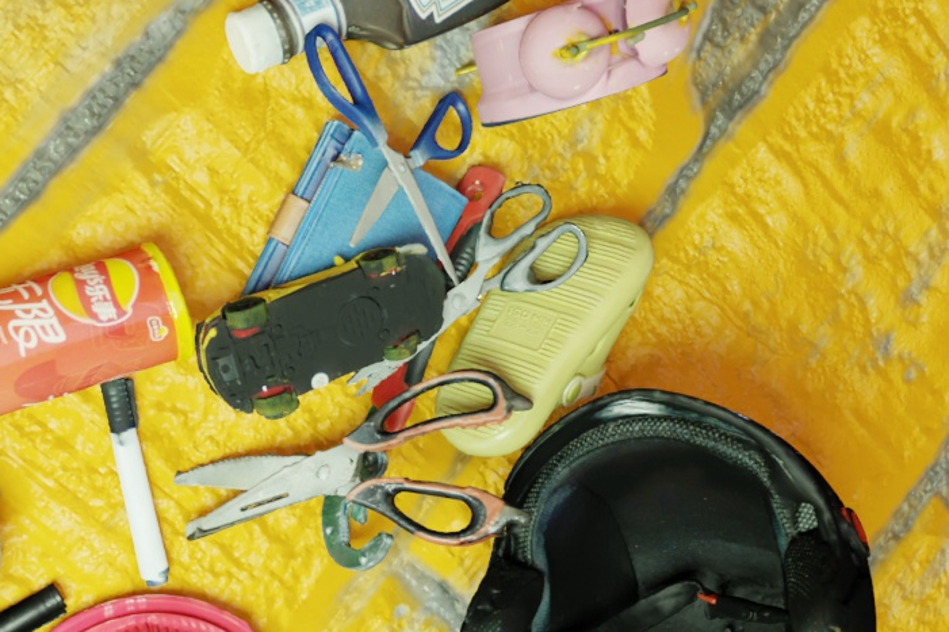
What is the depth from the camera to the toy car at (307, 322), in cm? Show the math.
Edges: (207, 383), (441, 270)
True size across the line of sight ≈ 15.4 cm
Size in the image = √((441 − 207)² + (383 − 270)²) = 260 px
Focal length ≈ 1240 px
Depth = focal length × true size / size in the image = 1240 × 15.4 / 260 = 73.4 cm
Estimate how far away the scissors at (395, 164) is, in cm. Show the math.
Edges: (313, 28), (456, 282)
True size across the line of sight ≈ 17.1 cm
Size in the image = √((456 − 313)² + (282 − 28)²) = 291 px
Depth = focal length × true size / size in the image = 1240 × 17.1 / 291 = 72.9 cm
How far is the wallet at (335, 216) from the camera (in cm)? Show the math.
Edges: (340, 120), (246, 294)
True size across the line of sight ≈ 12.3 cm
Size in the image = √((340 − 246)² + (294 − 120)²) = 198 px
Depth = focal length × true size / size in the image = 1240 × 12.3 / 198 = 77.0 cm
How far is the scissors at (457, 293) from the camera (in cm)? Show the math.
Edges: (552, 199), (358, 393)
True size across the line of sight ≈ 17.0 cm
Size in the image = √((552 − 358)² + (393 − 199)²) = 274 px
Depth = focal length × true size / size in the image = 1240 × 17.0 / 274 = 76.9 cm
